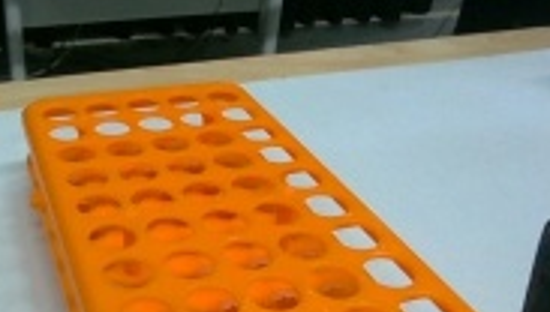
Of the surface at (1, 148) and the surface at (320, 7), which lies nearer to the camera?
=> The surface at (1, 148)
For the log: distance between the orange rack at (250, 307) and the surface at (232, 265)?
=> 0.9 in
Not the pixel distance, the real one: how far is the surface at (1, 148) from the surface at (220, 169)?
=> 6.5 in
closer to camera: the orange rack at (250, 307) or the surface at (244, 157)?
=> The orange rack at (250, 307)
What's the depth of the surface at (154, 103) in this frame?
=> 13.7 in
Is it the surface at (220, 169) or the surface at (232, 265) that's farther from the camera?
=> The surface at (220, 169)
Find the distance between the surface at (271, 268) and the camera.
=> 9.2 in
